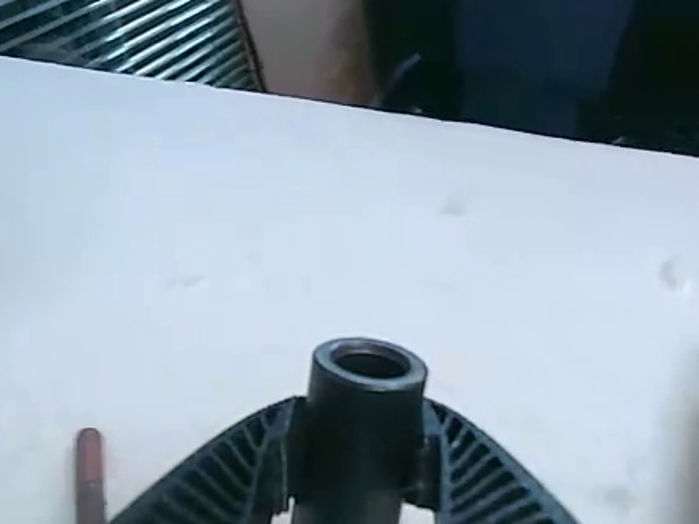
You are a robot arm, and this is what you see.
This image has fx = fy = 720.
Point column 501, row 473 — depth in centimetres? About 10.7 cm
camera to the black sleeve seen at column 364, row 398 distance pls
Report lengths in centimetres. About 12.1 cm
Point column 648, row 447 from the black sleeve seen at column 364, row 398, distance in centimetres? About 18.6 cm
